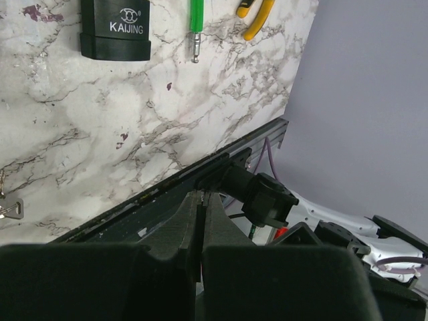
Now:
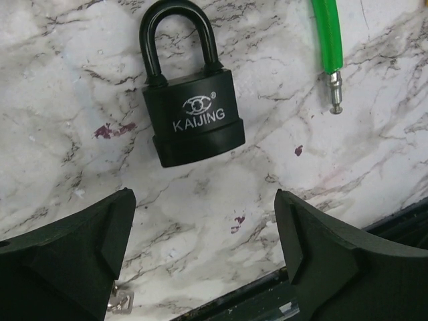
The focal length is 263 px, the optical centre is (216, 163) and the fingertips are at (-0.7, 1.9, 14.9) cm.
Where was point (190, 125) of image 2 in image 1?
[121, 29]
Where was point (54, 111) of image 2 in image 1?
out of view
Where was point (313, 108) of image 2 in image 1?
[181, 56]
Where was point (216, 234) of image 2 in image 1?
[104, 147]
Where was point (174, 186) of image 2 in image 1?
[81, 90]
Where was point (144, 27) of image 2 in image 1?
out of view
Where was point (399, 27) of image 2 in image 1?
[225, 21]
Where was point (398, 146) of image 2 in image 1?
[218, 102]
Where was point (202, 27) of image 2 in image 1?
out of view
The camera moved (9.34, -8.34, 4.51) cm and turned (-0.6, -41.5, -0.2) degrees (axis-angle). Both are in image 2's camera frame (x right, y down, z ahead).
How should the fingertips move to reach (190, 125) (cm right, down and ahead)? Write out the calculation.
In image 1: (121, 29)
Lens distortion: small
With the camera's turn undone = (121, 29) rotated by (0.6, 41.5, 0.2) degrees = (321, 24)
Shift in x = 321 - 190 = 131 px
Pixels from centre = 321 - 216 = 105 px
Depth = (focal length * move right - pixels from centre * move ahead) / shift = (263 * 9.34 - 105 * 4.51) / 131 = (2456.42 - 473.55) / 131 = 1982.87 / 131 = 15.1 cm
Right of the camera = (x - centre x) * depth / focal length = (190 - 216) * 15.1 / 263 = -1.5 cm
Down from the camera = (y - centre y) * depth / focal length = (125 - 163) * 15.1 / 263 = -2.2 cm
From the fingertips = (right, down, depth) - fingertips = (-1.5, -2.2, 15.1) - (-0.7, 1.9, 14.9) = (-0.8, -4.1, 0.2) cm
Between the fingers? no
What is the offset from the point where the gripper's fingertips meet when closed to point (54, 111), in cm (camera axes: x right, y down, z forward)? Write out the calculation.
In image 1: out of view, so can't triangulate
Estimated depth ≈ 15.0 cm
Right of the camera = (x - centre x) * depth / focal length = (54 - 216) * 15.0 / 263 = -9.2 cm
Down from the camera = (y - centre y) * depth / focal length = (111 - 163) * 15.0 / 263 = -3.0 cm
From the fingertips = (right, down, depth) - fingertips = (-9.2, -3.0, 15.0) - (-0.7, 1.9, 14.9) = (-8.5, -4.9, 0.1) cm
Between the fingers? no
